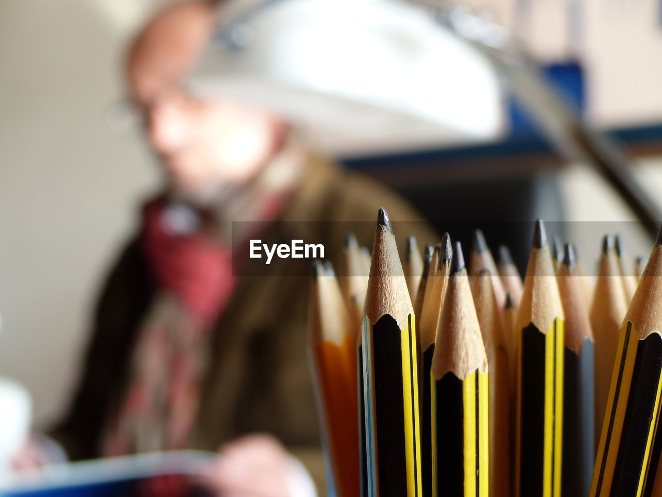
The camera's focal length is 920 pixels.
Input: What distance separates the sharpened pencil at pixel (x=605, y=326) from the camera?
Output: 6.7 inches
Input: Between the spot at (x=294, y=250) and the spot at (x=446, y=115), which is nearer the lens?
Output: The spot at (x=294, y=250)
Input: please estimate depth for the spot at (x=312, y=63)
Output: 9.0 inches
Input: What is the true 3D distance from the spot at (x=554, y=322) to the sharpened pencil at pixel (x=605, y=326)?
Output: 0.5 inches
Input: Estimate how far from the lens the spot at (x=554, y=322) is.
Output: 6.5 inches
